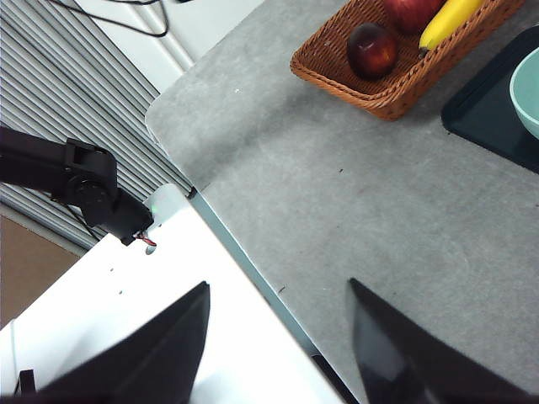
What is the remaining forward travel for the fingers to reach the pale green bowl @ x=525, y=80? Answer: 260 mm
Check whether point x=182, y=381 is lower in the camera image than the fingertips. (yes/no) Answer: yes
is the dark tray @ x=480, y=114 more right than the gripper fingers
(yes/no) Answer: yes
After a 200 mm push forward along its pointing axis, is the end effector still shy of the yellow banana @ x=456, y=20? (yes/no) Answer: yes
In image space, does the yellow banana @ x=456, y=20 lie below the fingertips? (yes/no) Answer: no
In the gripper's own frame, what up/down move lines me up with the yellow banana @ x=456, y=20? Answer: 106 mm up
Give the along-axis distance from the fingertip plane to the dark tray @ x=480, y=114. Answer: 304 mm
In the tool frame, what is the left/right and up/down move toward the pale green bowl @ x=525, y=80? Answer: 227 mm to the right / 49 mm up
